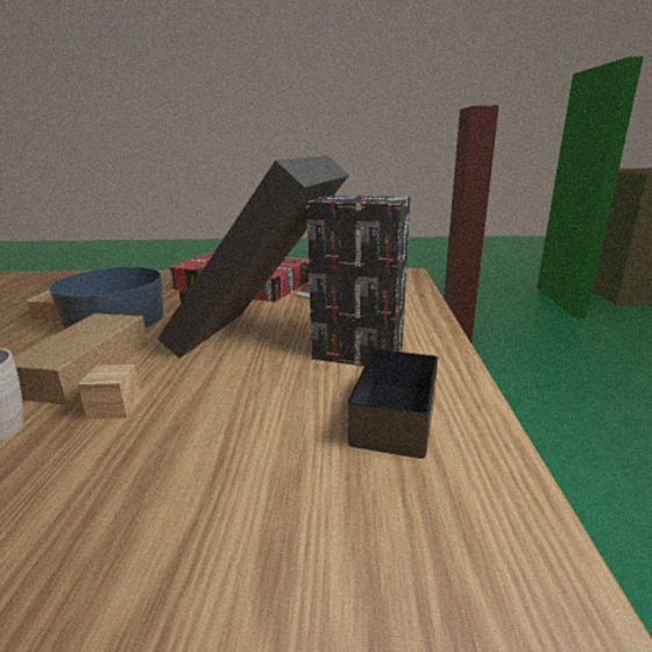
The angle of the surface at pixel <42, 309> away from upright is 0°.
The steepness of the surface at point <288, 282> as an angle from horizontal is 90°.
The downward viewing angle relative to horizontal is 22°.
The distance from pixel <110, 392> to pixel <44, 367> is 7.2cm.
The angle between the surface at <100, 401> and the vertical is 0°.
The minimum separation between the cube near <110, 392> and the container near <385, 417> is 18.5cm.
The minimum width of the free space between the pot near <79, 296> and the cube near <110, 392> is 14.7cm.
